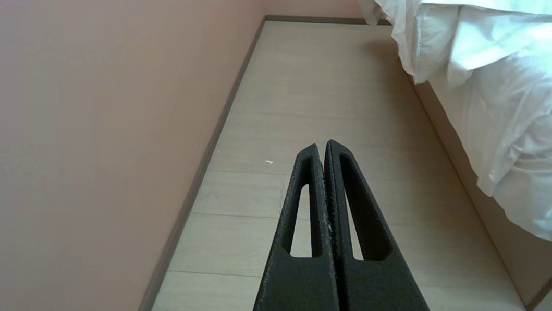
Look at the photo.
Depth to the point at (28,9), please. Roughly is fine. 17 in
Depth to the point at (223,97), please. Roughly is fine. 53 in
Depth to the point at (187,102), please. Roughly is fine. 38 in
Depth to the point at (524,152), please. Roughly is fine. 20 in
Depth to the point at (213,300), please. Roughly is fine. 31 in
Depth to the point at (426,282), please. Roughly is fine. 32 in
